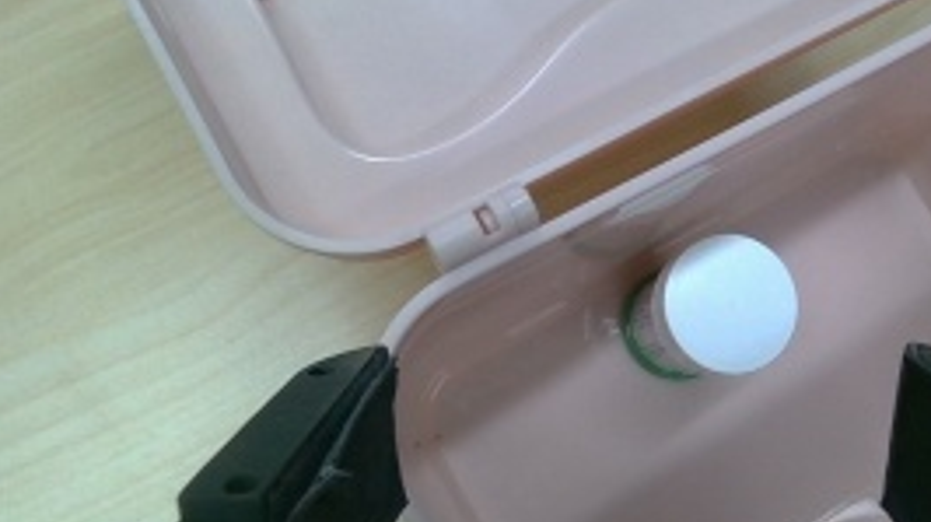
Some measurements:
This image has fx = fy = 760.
If this shot were displayed unmirrored, unlike a selfie preview, is the round white cap near (x=726, y=282) on the right or left of the pink lid? Answer: right
Which way should the camera pan to push the round white cap near (x=726, y=282) out of the frame as quickly as possible: right or left? Answer: left
